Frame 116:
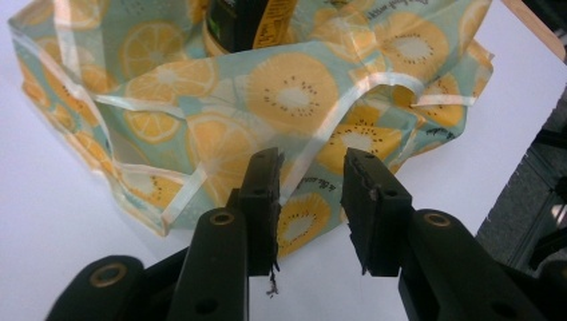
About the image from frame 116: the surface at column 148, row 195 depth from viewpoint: 15.9 centimeters
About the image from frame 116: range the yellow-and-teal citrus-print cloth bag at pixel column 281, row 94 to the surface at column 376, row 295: 15.6 centimeters
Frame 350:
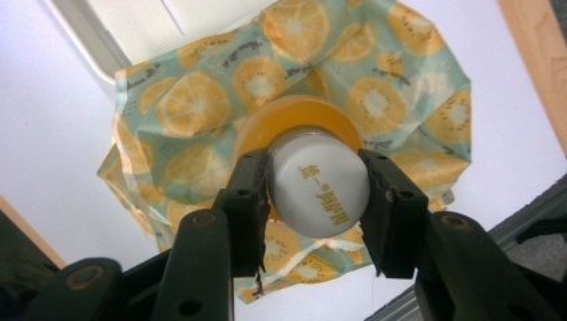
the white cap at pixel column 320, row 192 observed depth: 9.2 centimeters
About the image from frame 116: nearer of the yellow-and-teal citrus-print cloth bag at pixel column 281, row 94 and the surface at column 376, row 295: the yellow-and-teal citrus-print cloth bag at pixel column 281, row 94
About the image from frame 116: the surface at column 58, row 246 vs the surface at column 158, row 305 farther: the surface at column 58, row 246
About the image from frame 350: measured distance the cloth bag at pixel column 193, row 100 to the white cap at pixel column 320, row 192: 12.7 centimeters
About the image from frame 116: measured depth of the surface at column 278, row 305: 18.7 centimeters
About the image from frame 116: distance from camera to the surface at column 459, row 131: 19.7 centimeters
